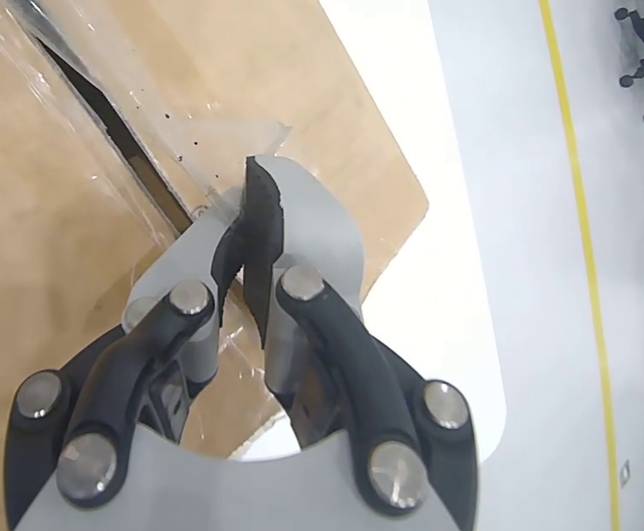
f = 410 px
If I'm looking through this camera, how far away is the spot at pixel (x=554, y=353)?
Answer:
80.5 inches
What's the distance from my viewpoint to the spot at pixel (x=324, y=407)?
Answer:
3.2 inches
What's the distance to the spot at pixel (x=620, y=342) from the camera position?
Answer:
98.4 inches
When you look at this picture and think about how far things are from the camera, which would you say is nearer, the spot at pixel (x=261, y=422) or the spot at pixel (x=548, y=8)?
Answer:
the spot at pixel (x=261, y=422)
